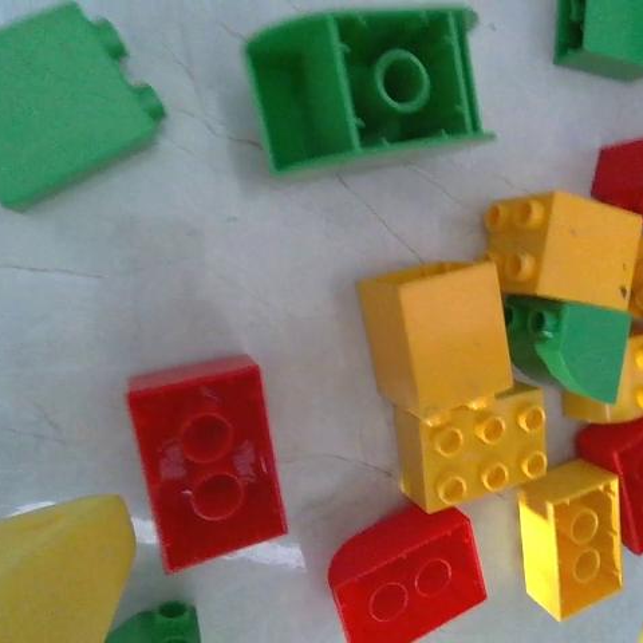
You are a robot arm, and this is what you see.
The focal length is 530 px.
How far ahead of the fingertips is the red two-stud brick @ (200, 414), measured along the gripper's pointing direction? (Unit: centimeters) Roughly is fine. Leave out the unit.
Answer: 4
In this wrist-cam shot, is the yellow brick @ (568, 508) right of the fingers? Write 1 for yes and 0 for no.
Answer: 1
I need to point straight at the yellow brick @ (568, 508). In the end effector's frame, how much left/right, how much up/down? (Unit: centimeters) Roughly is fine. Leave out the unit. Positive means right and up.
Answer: (6, -7)
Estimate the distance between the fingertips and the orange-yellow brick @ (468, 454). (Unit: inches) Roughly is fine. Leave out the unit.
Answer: 3
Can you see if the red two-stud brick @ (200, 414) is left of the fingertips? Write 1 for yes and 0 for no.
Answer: 1
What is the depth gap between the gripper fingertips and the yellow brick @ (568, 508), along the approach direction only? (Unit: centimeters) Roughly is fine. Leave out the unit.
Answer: 7
